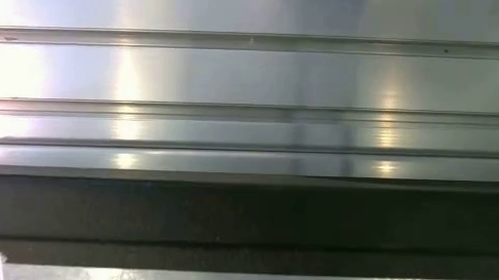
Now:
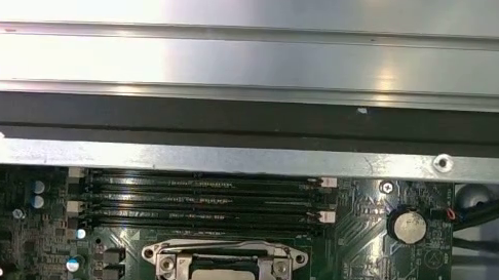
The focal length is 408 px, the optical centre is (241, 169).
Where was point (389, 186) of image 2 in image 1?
hidden
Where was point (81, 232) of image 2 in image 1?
out of view
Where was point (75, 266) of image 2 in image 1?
out of view
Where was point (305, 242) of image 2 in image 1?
out of view
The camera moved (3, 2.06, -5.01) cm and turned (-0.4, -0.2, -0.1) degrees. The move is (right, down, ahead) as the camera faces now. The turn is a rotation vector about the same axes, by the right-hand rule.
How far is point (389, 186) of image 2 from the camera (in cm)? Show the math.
In image 1: hidden, so can't triangulate
Depth by eye: about 25.5 cm
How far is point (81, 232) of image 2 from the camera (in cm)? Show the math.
In image 1: out of view, so can't triangulate
Depth by eye: about 24.8 cm
